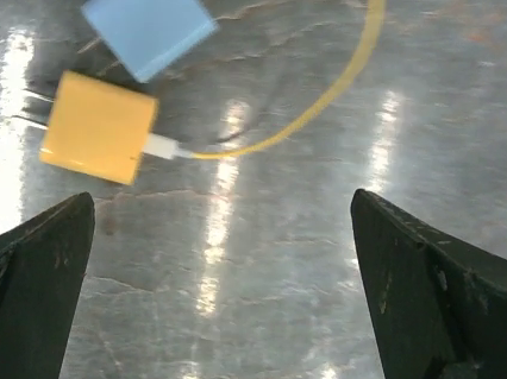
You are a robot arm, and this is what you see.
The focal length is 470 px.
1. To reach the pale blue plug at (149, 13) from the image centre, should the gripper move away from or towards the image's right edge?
Away from.
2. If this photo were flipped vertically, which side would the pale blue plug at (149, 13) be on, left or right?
Left.
